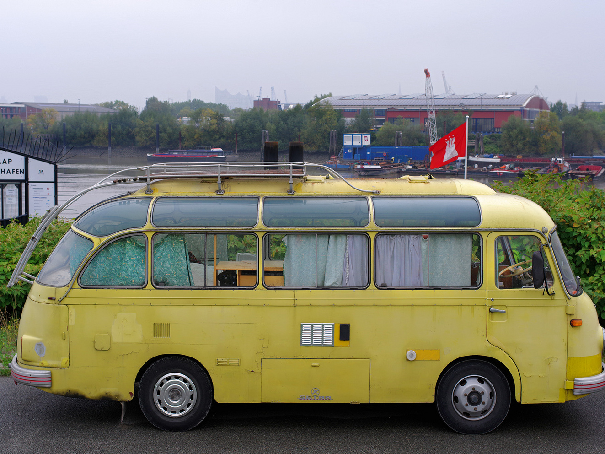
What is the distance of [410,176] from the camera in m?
6.54

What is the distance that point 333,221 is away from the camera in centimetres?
570

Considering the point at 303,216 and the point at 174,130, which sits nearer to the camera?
the point at 303,216

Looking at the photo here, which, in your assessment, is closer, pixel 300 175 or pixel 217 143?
pixel 300 175

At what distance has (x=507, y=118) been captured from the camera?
61.0 m

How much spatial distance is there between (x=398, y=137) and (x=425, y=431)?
134ft

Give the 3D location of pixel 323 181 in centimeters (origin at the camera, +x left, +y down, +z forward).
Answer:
(-23, -50, 613)

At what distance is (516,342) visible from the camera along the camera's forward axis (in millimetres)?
5564

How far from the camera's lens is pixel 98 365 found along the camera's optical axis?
5.67m

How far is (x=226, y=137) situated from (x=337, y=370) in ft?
114

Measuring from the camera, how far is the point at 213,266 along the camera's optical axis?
5.68m

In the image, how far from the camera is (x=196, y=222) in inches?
225

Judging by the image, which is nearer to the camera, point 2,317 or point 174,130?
point 2,317

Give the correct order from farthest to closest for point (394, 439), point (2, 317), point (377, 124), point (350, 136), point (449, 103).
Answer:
point (449, 103) → point (377, 124) → point (350, 136) → point (2, 317) → point (394, 439)

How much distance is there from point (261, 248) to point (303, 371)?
1315mm

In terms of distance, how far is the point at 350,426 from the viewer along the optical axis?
5933mm

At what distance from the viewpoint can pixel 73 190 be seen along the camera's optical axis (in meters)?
43.8

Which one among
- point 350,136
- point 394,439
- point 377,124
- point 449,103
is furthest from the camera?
point 449,103

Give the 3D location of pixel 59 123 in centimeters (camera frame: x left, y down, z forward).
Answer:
(1913, -811, 4414)

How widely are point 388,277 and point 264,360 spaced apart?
1510mm

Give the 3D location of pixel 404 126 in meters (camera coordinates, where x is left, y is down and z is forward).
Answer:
(-9.11, -8.96, 50.01)

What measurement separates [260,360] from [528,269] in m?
2.87

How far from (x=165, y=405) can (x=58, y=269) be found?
178 centimetres
